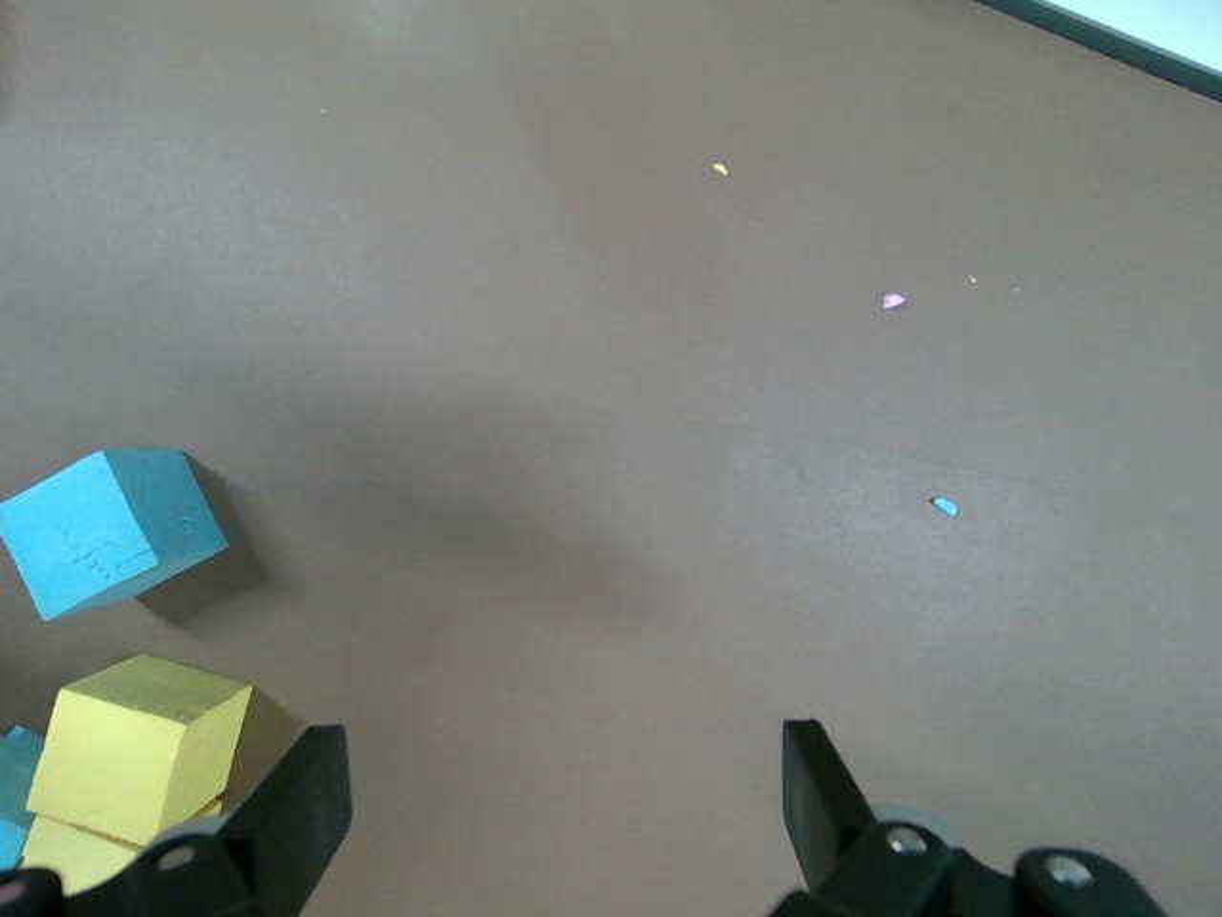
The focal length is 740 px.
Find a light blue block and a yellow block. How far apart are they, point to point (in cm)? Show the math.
Light blue block: pixel (100, 533), depth ≈ 33.6 cm
Yellow block: pixel (142, 736), depth ≈ 33.6 cm
Gap in the image plane ≈ 9.5 cm
Depth gap = 33.6 − 33.6 = 0.0 cm
Distance = √(gap in the image plane² + depth gap²) = √(9.5² + 0.0²) = 9.5 cm
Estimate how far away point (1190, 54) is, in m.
0.368
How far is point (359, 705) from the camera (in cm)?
39.3
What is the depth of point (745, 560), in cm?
38.3
